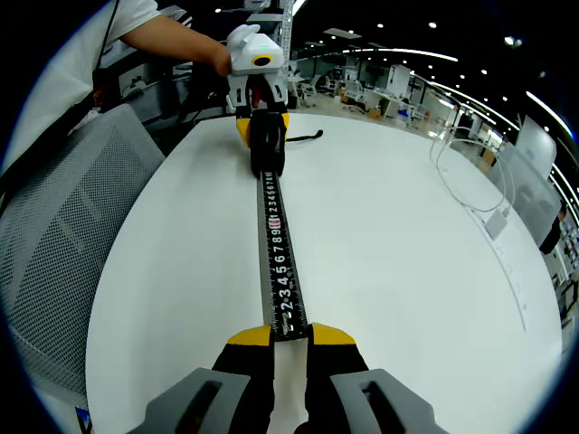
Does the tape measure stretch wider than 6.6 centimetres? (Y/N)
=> N.
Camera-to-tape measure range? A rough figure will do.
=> 14 centimetres.
